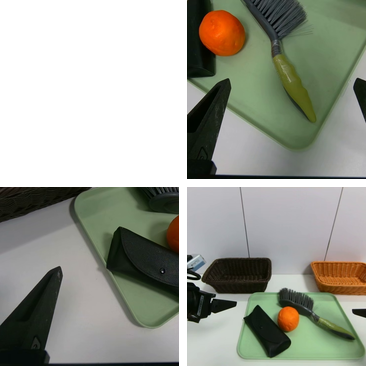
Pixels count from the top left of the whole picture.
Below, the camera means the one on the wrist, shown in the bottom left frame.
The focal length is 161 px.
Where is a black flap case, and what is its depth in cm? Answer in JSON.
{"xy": [150, 259], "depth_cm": 24.9}
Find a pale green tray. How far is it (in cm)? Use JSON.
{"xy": [150, 306], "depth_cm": 27.3}
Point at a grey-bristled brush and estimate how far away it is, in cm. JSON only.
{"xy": [174, 200], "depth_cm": 28.8}
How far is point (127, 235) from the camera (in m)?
0.251
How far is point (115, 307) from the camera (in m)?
0.264
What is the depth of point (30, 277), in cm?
24.9
